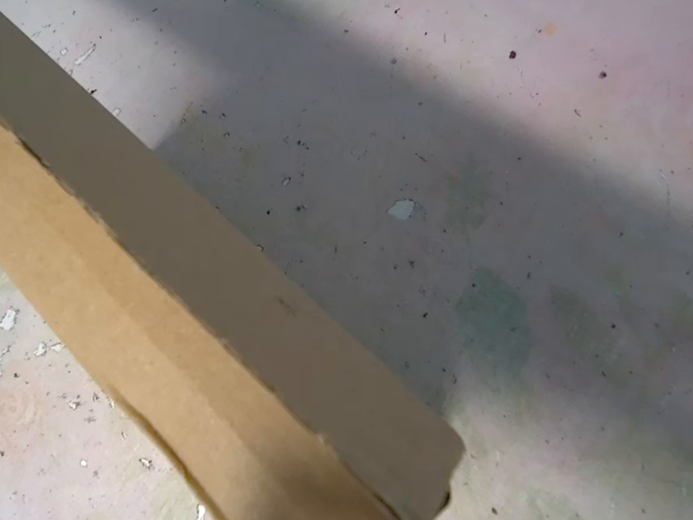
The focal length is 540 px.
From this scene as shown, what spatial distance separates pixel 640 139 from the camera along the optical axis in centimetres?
26.5

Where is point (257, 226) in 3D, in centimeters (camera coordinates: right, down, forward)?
(-4.7, -1.6, 27.9)

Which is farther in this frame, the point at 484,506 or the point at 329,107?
the point at 329,107

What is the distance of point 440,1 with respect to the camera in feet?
0.957

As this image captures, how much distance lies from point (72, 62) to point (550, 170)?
276mm

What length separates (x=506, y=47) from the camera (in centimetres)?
28.2

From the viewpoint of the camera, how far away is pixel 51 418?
10.72 inches

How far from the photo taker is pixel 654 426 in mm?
240

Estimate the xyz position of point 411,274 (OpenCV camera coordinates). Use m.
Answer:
(0.029, 0.007, 0.265)

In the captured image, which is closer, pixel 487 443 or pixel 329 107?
pixel 487 443

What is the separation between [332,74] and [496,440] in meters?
0.185

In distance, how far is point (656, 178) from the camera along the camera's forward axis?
0.855 feet

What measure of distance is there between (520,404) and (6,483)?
26.1 centimetres

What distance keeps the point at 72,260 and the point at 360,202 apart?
16.5 centimetres

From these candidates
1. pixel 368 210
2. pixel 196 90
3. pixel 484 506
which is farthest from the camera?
pixel 196 90

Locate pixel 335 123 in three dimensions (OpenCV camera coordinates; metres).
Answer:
(-0.007, -0.066, 0.285)

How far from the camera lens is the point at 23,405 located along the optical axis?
276 mm

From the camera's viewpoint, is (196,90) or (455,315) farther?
(196,90)

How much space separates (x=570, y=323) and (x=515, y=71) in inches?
4.54

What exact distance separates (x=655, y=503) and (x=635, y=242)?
0.100m

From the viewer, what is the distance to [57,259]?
0.132 meters

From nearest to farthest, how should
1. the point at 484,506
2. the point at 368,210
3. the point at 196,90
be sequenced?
the point at 484,506 → the point at 368,210 → the point at 196,90

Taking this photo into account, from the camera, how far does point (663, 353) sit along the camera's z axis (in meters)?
0.246
